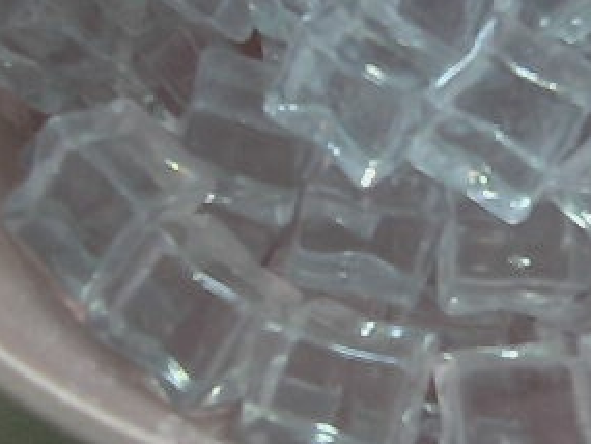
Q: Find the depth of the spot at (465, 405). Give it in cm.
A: 15 cm
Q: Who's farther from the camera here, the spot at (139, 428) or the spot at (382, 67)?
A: the spot at (382, 67)
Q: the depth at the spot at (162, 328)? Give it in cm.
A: 16 cm
